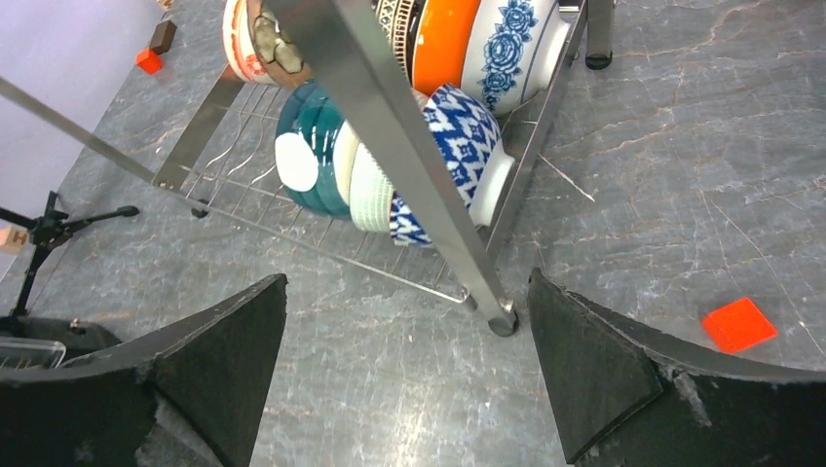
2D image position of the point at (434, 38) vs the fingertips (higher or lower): higher
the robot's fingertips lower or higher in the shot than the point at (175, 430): higher
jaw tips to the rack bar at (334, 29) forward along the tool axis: 0.6 inches
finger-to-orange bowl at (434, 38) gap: 7.9 inches
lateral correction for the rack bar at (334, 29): left
